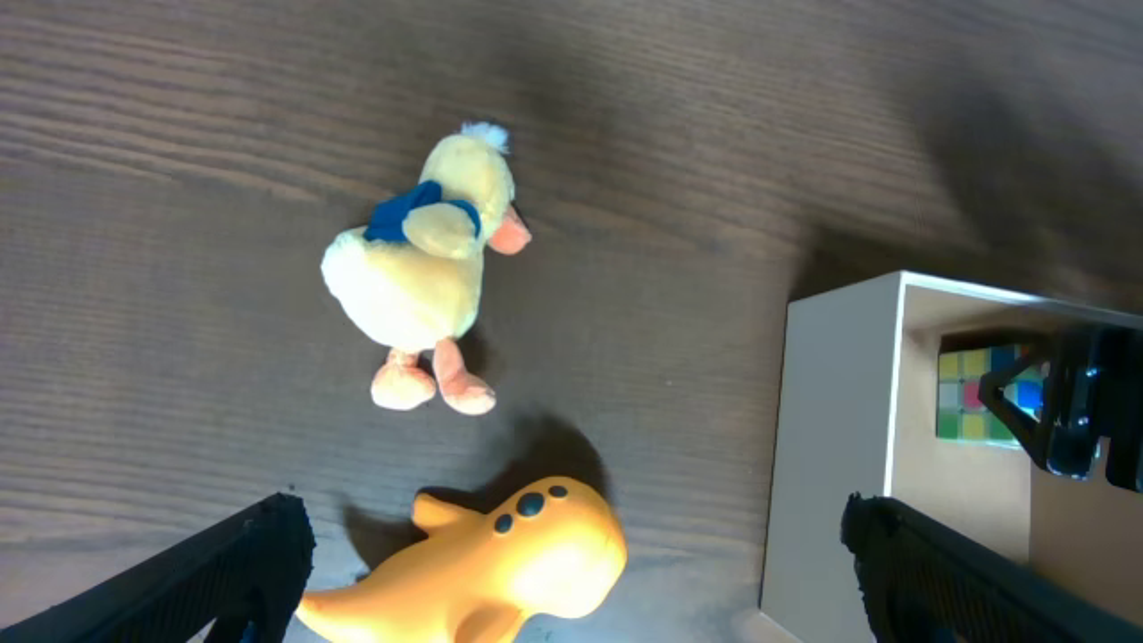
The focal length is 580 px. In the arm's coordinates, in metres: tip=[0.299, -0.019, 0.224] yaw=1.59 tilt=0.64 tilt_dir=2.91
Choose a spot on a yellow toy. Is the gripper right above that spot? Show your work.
Yellow toy: at (513, 563)
Spot straight below the gripper: (494, 447)
Offset right in the picture ≈ 0.007 m
Offset up in the picture ≈ -0.048 m
Picture right, in the arm's axes = (cos(yaw), sin(yaw)) = (cos(1.59), sin(1.59)) = (-0.019, 1.000)
Picture up, in the arm's axes = (-sin(yaw), cos(yaw)) = (-1.000, -0.019)
Move = offset right · picture right + offset up · picture up = 0.007 · (-0.019, 1.000) + (-0.048) · (-1.000, -0.019) = (0.048, 0.008) m
Target = tip + move = (0.299, -0.019) + (0.048, 0.008) = (0.347, -0.011) m
Length of the move = √(0.048² + 0.008²) = 0.049 m
Lined up (within 0.02 m)? 0.049 ≥ 0.02, so no
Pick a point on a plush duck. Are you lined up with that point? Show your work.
Plush duck: at (402, 265)
Spot straight below the gripper: (494, 447)
Offset right in the picture ≈ -0.048 m
Offset up in the picture ≈ 0.085 m
Picture right, in the arm's axes = (cos(yaw), sin(yaw)) = (cos(1.59), sin(1.59)) = (-0.019, 1.000)
Picture up, in the arm's axes = (-sin(yaw), cos(yaw)) = (-1.000, -0.019)
Move = offset right · picture right + offset up · picture up = -0.048 · (-0.019, 1.000) + 0.085 · (-1.000, -0.019) = (-0.084, -0.050) m
Target = tip + move = (0.299, -0.019) + (-0.084, -0.050) = (0.215, -0.069) m
Length of the move = √((-0.084)² + (-0.050)²) = 0.098 m
Lined up (within 0.02 m)? 0.098 ≥ 0.02, so no
